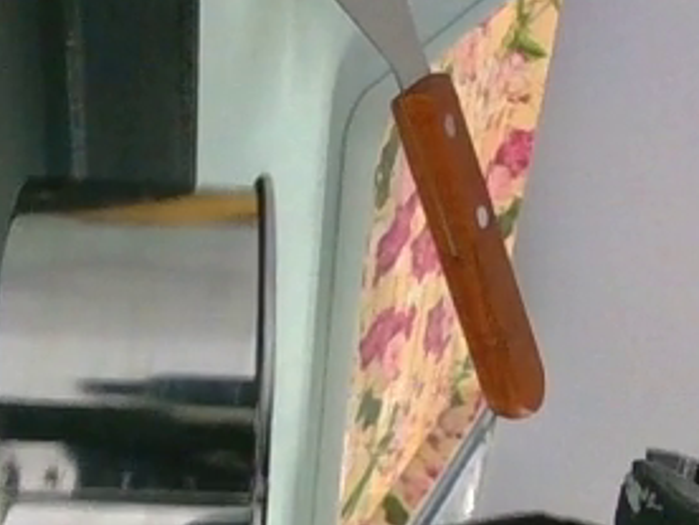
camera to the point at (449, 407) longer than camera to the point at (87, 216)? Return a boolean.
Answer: True
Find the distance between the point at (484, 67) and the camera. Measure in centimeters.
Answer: Approx. 53.0 cm.
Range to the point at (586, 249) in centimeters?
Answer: Approx. 73.7 cm.
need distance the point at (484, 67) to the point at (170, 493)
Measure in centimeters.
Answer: Approx. 41.3 cm.
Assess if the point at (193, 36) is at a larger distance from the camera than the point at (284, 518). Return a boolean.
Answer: False
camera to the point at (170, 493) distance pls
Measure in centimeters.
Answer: Approx. 14.6 cm.
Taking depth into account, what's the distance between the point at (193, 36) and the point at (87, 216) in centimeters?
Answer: Approx. 9.9 cm.
